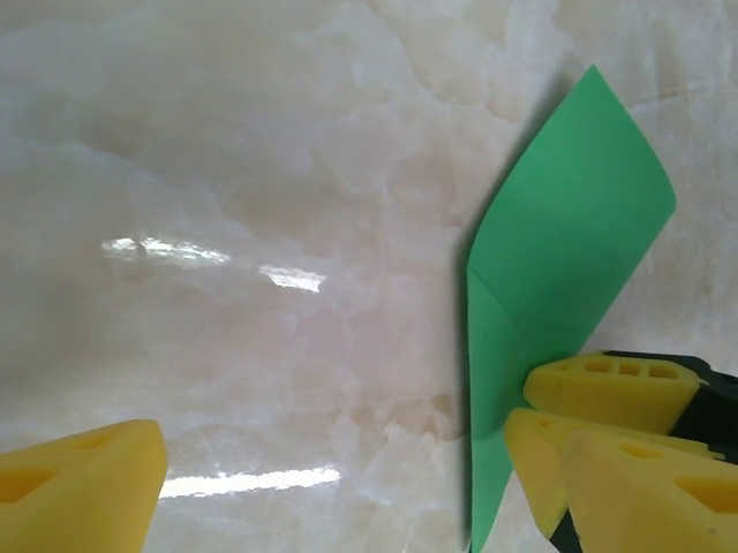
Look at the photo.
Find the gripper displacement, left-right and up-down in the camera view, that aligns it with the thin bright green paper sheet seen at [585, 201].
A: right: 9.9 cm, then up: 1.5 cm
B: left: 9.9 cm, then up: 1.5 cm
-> A: right: 9.9 cm, then up: 1.5 cm
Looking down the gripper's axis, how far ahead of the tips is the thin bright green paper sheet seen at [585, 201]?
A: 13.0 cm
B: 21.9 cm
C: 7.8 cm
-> A: 13.0 cm
